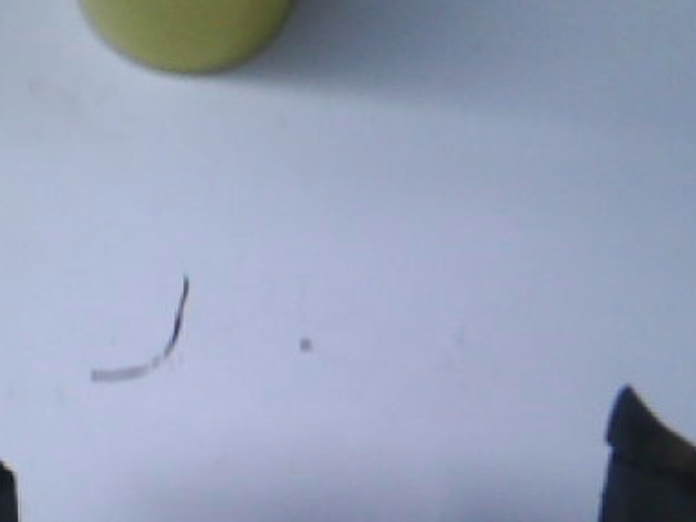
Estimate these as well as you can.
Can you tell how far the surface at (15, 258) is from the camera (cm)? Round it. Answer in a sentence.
Seen from the camera, the surface at (15, 258) lies at a depth of 23 cm.
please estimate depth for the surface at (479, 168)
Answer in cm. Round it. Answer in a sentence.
The distance from the camera to the surface at (479, 168) is 25 cm.
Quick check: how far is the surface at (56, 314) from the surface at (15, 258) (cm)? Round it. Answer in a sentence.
distance from the surface at (56, 314) to the surface at (15, 258) is roughly 2 cm
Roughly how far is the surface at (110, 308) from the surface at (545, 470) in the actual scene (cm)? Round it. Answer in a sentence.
In the real scene, the surface at (110, 308) and the surface at (545, 470) are separated by 12 cm, point to point.
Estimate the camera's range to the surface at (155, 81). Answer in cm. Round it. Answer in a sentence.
The range from the camera to the surface at (155, 81) is 25 cm.
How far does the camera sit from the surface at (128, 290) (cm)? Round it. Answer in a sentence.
The camera sees the surface at (128, 290) at a depth of 23 cm.
